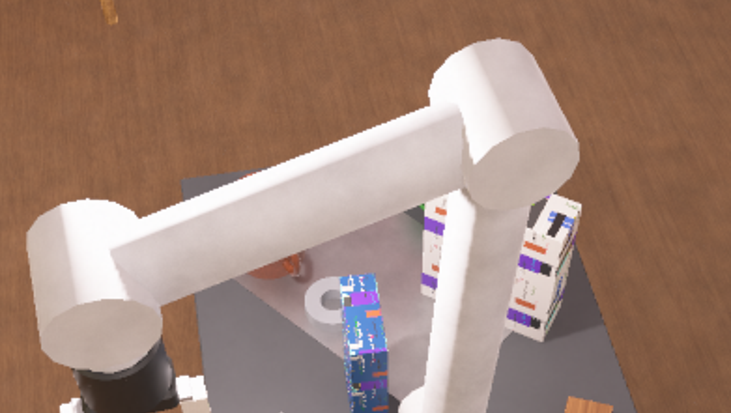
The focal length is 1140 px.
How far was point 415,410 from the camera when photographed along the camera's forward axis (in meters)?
1.177

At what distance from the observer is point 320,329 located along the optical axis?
1.416m

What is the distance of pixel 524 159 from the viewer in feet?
2.609

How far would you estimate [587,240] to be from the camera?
7.473ft

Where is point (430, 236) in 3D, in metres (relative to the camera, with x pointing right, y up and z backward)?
(0.078, -0.035, -1.352)

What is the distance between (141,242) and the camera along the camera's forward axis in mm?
813

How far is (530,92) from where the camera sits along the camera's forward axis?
0.798 m

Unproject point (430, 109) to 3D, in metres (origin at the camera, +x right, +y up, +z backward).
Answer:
(0.047, 0.069, -0.820)

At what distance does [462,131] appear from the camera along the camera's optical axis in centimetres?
80.2

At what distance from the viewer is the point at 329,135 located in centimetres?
246.6

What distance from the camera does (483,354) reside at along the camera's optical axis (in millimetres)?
1011

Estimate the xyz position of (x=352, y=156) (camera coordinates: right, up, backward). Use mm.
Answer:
(-9, 35, -810)
